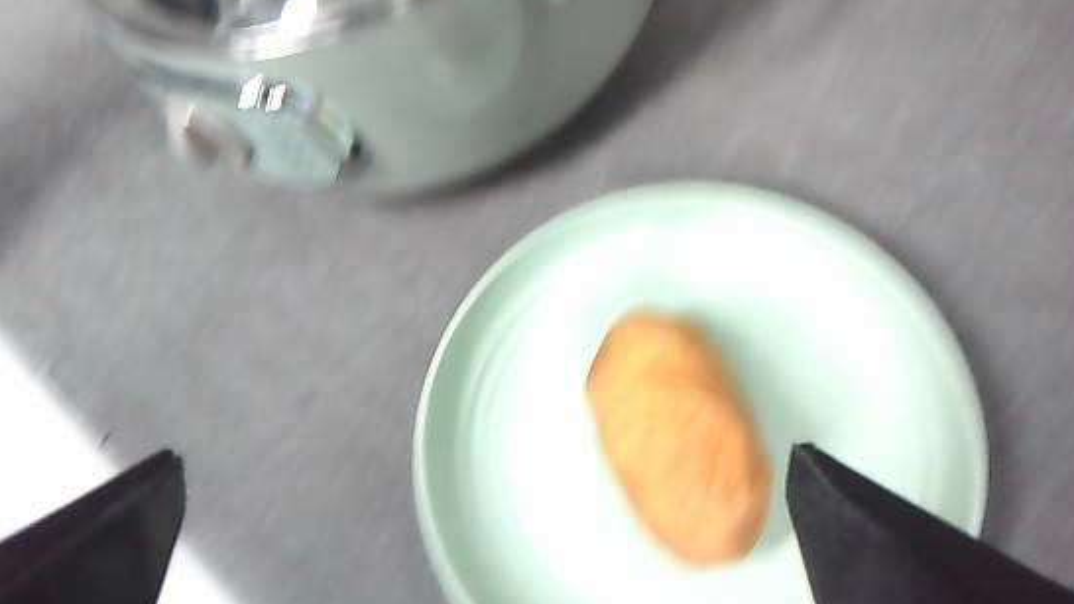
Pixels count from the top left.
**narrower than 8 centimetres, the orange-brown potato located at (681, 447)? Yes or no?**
yes

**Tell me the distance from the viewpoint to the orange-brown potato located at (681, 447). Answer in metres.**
0.298 metres

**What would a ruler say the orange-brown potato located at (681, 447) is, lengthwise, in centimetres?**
8.9 centimetres

